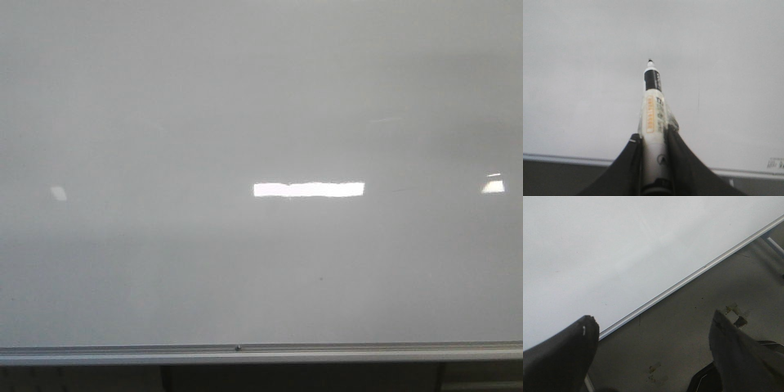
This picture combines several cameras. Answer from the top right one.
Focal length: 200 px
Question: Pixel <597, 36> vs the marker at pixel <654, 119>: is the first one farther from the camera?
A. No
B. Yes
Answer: B

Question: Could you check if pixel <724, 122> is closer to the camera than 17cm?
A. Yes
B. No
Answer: B

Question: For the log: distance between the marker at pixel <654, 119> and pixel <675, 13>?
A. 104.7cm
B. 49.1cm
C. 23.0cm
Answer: C

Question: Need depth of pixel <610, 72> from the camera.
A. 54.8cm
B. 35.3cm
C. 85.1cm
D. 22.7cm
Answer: B

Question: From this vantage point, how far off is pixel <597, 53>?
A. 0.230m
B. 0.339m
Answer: B

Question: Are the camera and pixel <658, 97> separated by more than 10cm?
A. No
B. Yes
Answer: B

